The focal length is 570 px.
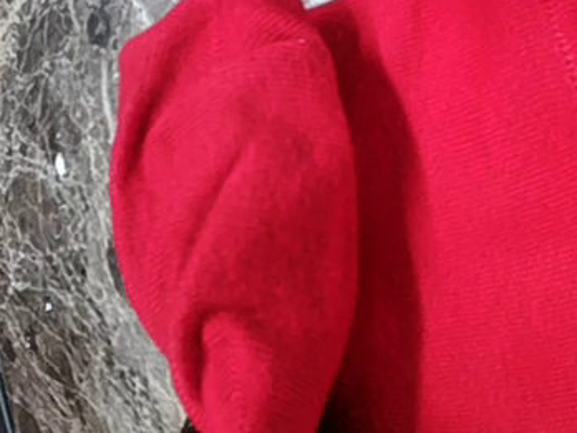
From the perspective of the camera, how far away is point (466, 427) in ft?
0.233

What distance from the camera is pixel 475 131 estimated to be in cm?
7.0

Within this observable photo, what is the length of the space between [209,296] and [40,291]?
79mm

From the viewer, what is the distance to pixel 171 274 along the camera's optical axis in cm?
7.4

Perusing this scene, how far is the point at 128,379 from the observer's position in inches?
4.51

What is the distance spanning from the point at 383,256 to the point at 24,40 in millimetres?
109

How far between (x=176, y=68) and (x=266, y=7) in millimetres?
16

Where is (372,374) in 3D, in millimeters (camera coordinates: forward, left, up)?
(79, -12, -23)

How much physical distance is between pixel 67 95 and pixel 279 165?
0.076 m

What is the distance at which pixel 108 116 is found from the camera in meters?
0.116

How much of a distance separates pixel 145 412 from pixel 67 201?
0.165 feet

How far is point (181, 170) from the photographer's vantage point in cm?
7.6

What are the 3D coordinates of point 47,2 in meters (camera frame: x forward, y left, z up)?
(0.127, 0.060, 0.054)

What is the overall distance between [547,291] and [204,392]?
0.143 feet

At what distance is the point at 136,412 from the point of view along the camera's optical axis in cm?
11.4

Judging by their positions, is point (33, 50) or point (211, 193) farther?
point (33, 50)

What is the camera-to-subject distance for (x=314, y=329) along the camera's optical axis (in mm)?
69

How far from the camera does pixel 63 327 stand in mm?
124

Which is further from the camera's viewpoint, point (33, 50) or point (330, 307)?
point (33, 50)

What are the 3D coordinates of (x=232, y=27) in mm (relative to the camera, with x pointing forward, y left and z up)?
(77, 8, 27)

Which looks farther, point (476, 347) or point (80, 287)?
point (80, 287)
